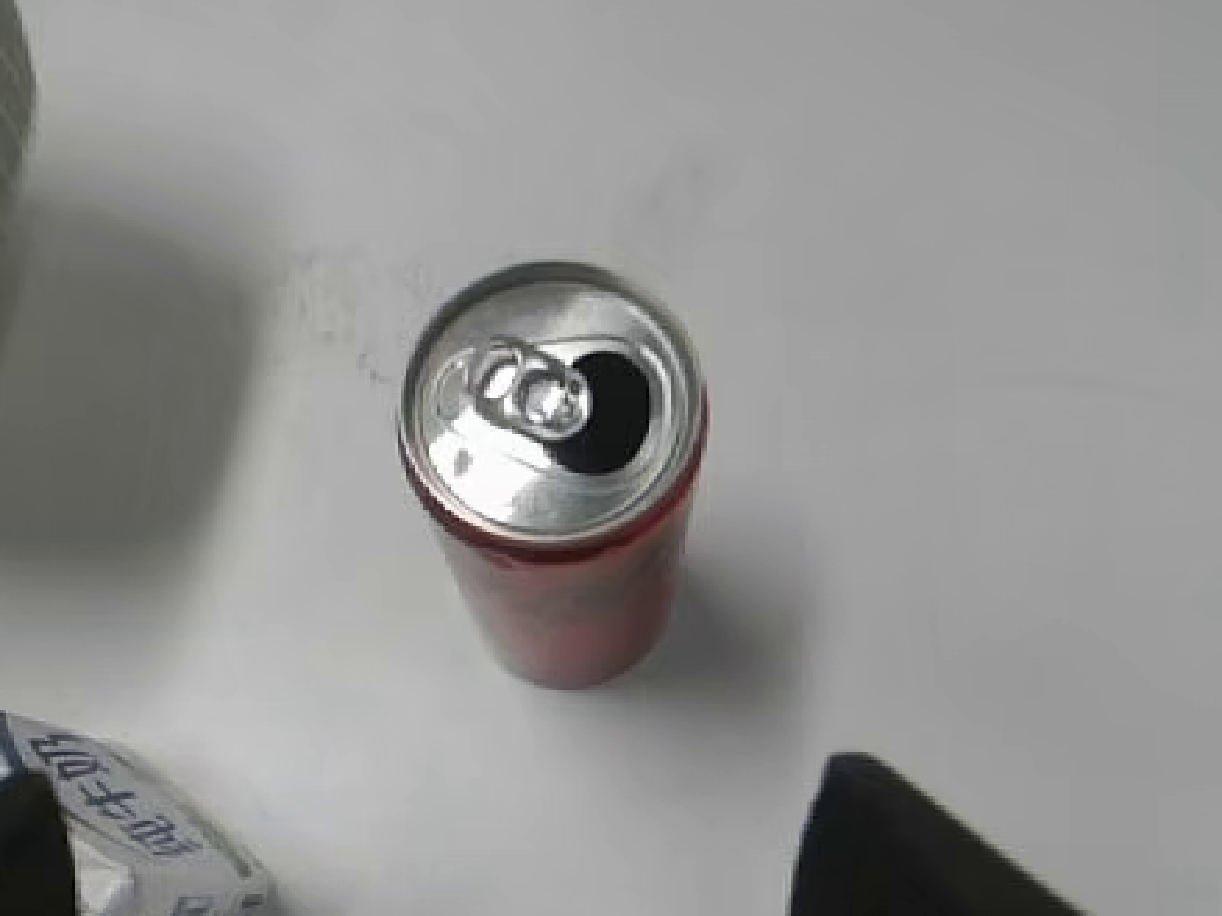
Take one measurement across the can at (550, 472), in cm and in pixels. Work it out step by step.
Actual size ~ 5.2 cm
Opposite edges: (398, 439), (689, 503)
Size in pixels = sqrt((689 - 398)**2 + (503 - 439)**2) = 298 px
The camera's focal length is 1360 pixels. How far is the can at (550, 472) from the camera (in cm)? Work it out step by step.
Depth = focal length * actual size / size in pixels = 1360 * 5.2 / 298 = 23.7 cm
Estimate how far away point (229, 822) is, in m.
0.37
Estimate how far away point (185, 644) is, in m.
0.38
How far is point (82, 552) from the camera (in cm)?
39.1
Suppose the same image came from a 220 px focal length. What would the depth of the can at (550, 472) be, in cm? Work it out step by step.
Depth = focal length * actual size / size in pixels = 220 * 5.2 / 298 = 3.8 cm
